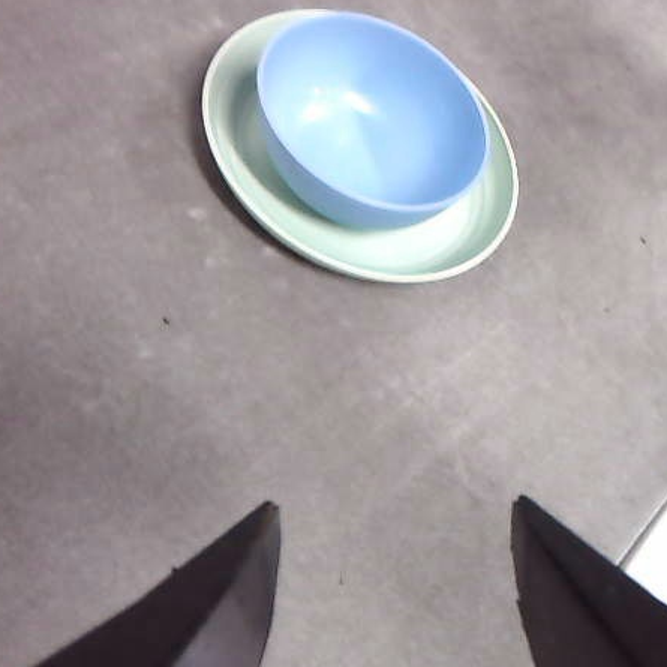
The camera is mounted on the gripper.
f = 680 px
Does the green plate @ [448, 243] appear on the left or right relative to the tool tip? Hmm, right.
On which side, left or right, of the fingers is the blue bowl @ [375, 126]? Easy: left.
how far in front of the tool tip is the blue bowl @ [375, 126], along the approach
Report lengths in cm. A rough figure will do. 37 cm from the fingertips.
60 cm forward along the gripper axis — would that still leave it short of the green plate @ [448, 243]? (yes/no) No.
